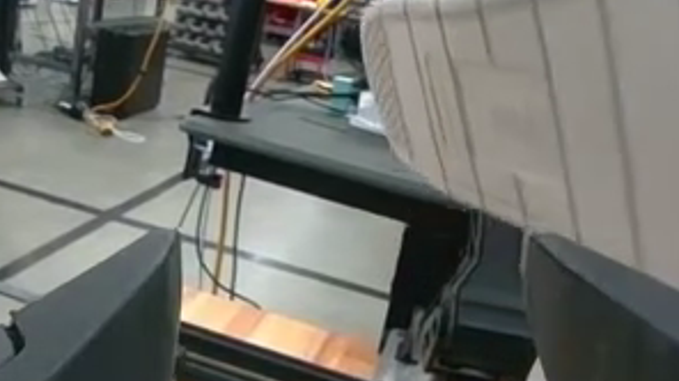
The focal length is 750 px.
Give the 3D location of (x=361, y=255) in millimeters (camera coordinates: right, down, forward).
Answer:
(87, 276, 3258)

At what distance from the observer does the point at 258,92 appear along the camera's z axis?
3.991 ft

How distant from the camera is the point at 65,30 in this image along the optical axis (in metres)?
4.69

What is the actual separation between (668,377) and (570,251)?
0.96 inches

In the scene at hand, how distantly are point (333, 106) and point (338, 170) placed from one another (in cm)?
29.9

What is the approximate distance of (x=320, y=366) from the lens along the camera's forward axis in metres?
0.75

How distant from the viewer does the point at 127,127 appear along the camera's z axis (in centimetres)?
431.9

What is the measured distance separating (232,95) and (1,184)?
2452 millimetres

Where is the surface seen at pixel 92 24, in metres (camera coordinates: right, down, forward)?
(-1.477, -0.994, 4.283)

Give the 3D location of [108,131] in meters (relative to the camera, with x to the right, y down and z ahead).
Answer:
(-1.310, -0.333, 4.115)

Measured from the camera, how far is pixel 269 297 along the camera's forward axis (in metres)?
2.75

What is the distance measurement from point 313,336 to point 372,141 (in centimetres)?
37.7

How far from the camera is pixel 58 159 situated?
3.60 metres

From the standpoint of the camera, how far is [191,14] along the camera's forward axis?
5.24 meters

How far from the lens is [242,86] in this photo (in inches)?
42.31

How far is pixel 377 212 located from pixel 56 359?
2.992ft

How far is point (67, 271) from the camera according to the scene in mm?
2553

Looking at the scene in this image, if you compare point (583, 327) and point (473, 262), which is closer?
point (583, 327)

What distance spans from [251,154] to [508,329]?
0.51 meters
